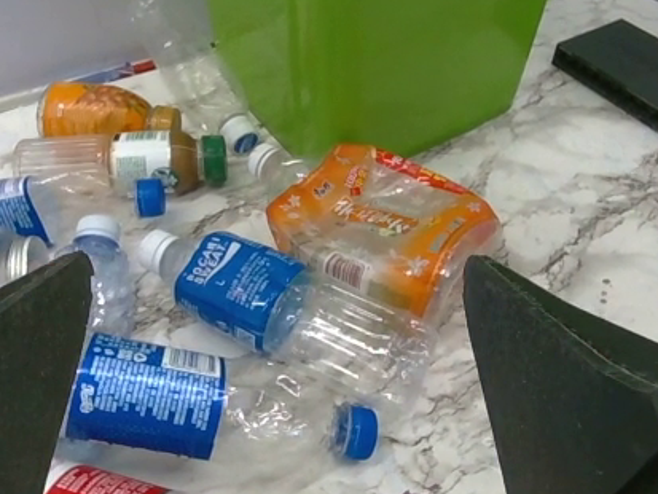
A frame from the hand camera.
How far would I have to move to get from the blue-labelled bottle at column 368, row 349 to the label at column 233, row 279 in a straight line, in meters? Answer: It's about 0.106 meters.
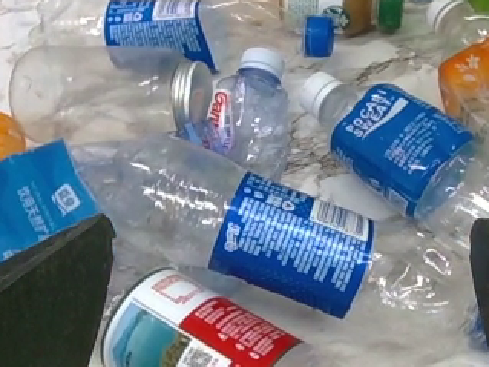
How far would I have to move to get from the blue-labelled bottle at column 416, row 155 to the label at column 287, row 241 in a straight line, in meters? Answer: It's about 0.096 meters.
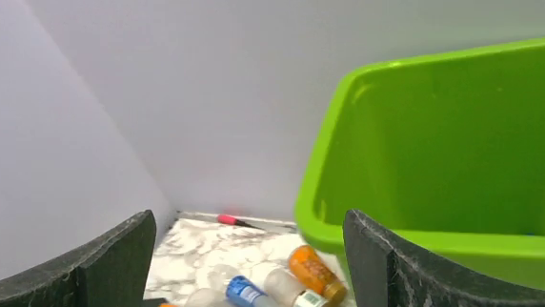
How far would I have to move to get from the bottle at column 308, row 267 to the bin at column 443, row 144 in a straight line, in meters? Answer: It's about 0.313 meters.
